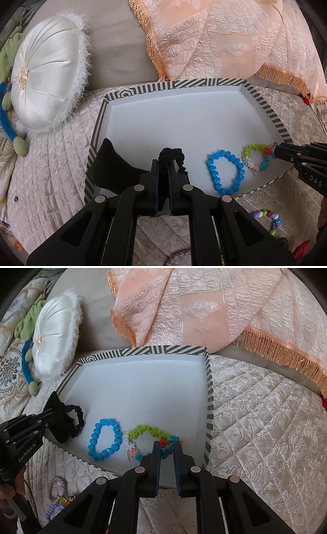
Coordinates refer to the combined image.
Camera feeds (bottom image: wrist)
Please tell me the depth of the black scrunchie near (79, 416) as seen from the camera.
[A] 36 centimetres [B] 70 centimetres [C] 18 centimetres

C

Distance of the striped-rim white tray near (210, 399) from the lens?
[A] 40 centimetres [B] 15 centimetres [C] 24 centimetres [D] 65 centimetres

B

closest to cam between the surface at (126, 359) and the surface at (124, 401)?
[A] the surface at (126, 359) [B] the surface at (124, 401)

B

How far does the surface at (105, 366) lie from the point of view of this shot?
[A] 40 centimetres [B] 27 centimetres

B

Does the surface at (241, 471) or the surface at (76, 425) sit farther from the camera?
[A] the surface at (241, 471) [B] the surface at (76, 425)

B

